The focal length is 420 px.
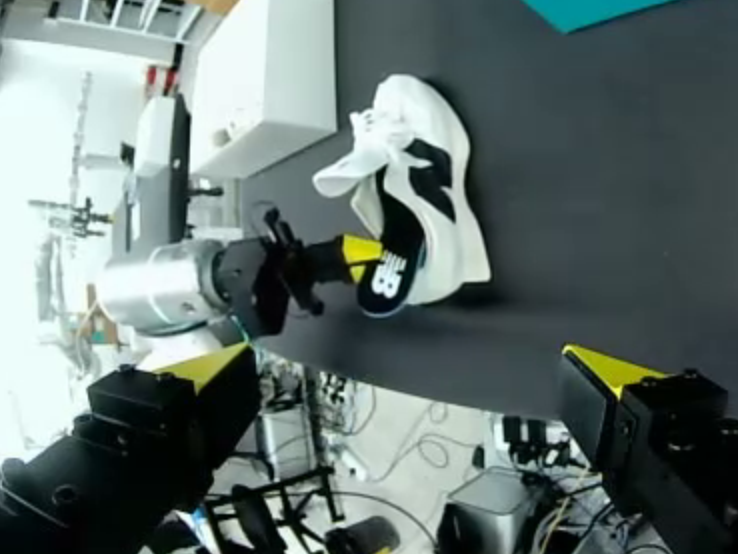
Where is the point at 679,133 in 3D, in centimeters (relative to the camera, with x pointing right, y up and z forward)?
(27.6, 11.8, 28.7)

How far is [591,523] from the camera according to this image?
88.6cm

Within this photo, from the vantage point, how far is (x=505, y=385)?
0.460 meters

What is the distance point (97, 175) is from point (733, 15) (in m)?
4.869

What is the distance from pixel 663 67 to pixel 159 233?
1940 mm

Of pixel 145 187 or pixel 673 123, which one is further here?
pixel 145 187

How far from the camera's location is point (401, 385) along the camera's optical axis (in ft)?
1.946

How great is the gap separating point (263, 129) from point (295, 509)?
8.061 feet

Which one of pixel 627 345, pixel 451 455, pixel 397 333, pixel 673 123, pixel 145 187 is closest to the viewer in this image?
pixel 673 123

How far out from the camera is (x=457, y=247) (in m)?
0.446

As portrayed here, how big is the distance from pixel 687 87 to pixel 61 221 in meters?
1.941

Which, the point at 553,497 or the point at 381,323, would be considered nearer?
the point at 381,323

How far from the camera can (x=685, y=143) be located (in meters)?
0.285

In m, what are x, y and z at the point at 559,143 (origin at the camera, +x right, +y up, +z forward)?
(0.193, 0.133, 0.384)

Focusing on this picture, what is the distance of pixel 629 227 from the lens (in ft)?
1.110

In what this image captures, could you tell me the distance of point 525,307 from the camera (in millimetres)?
434

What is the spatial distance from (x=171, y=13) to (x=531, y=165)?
19.220ft

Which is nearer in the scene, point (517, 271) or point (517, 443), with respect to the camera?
point (517, 271)

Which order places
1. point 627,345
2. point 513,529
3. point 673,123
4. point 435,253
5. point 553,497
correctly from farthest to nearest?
1. point 553,497
2. point 513,529
3. point 435,253
4. point 627,345
5. point 673,123

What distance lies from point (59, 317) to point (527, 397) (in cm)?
158.6

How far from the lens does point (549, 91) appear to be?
0.383 meters

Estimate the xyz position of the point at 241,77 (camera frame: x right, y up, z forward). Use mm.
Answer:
(-236, 344, 669)

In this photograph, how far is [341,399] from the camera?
201.7cm
